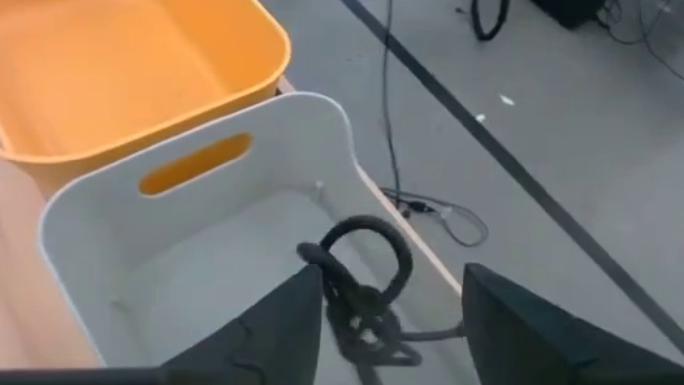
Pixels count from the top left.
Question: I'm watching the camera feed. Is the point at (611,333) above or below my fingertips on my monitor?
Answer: Below

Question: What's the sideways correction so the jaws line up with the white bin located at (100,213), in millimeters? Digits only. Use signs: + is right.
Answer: -120

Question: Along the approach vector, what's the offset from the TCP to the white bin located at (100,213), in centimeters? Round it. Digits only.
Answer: 7

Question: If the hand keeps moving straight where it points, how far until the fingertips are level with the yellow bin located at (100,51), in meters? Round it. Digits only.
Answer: 0.21

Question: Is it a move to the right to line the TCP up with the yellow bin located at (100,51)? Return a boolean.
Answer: False

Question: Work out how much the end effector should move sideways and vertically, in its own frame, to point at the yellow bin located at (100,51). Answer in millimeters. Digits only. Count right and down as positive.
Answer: [-187, -56]

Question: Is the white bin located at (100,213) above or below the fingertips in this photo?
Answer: Above

